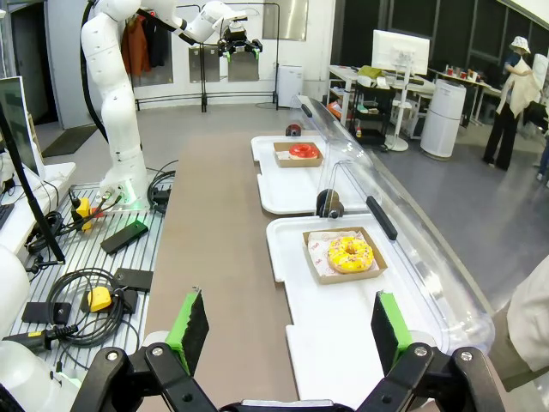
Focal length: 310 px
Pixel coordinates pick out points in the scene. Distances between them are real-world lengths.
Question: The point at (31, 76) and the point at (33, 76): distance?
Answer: 0.2 feet.

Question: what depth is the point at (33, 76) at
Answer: 10.4 feet.

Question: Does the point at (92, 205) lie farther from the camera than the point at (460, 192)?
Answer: No.

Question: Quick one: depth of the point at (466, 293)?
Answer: 1.1 feet.

